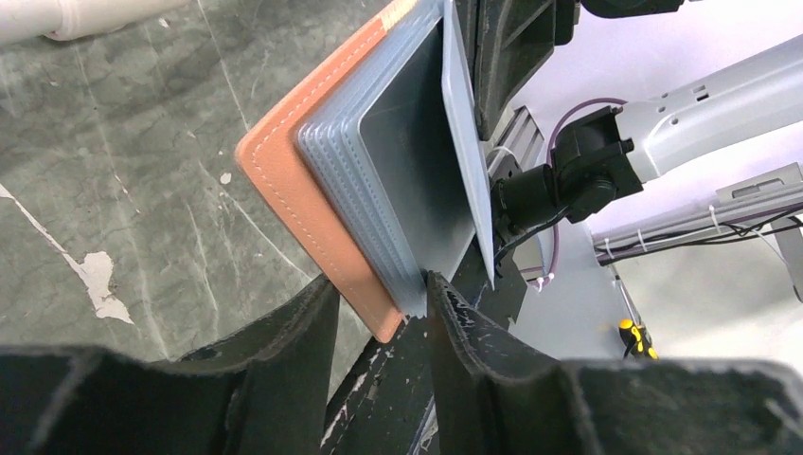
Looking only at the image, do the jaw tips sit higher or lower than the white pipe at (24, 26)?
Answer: In the image, the jaw tips appear lower than the white pipe at (24, 26).
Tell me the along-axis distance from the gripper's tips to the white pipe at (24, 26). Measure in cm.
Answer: Still 4.9 cm.
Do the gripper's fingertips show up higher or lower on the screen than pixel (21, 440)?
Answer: The gripper's fingertips are higher in the image.
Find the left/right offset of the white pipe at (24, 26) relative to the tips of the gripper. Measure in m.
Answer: 0.113 m left.
